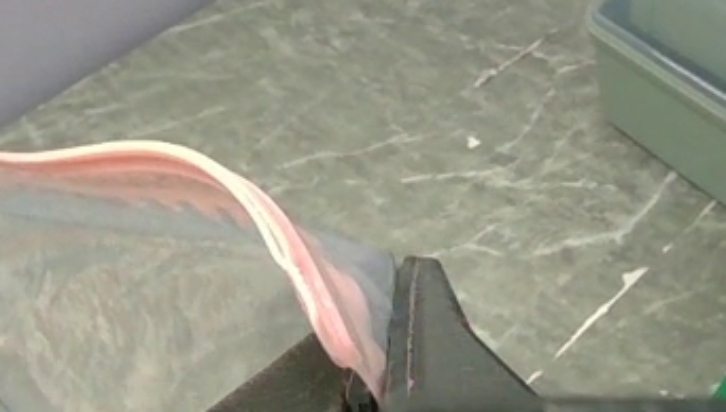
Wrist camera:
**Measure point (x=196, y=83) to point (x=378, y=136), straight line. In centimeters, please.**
18.8 centimeters

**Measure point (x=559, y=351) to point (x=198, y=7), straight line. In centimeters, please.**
51.6 centimeters

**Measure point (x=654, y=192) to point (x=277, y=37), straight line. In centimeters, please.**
38.3 centimeters

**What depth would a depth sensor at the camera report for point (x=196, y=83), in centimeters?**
84.9 centimeters

